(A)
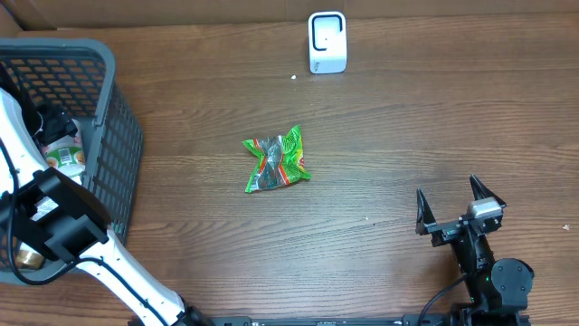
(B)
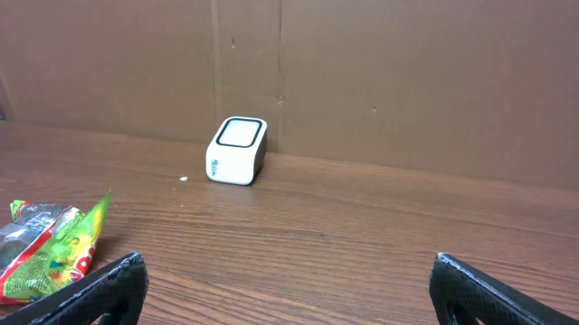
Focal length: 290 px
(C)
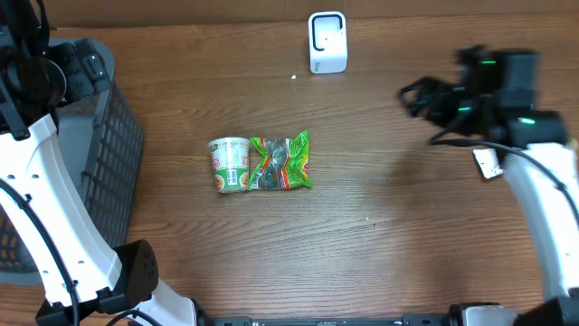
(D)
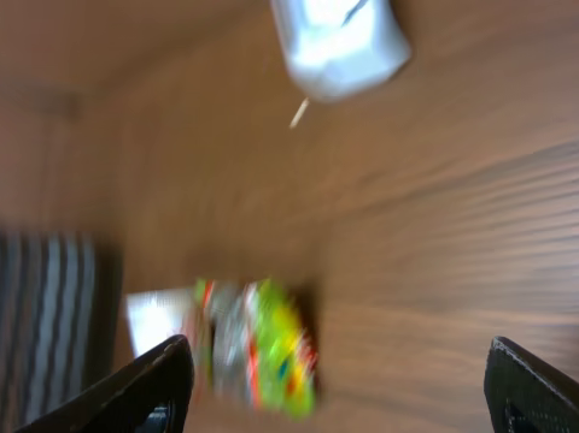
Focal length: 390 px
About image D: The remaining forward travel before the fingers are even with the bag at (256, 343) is 202 millimetres.
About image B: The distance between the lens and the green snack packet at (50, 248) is 305 millimetres.
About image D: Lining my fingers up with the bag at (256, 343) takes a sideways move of 74 millimetres to the left.
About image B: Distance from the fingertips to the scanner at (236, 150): 431 millimetres.
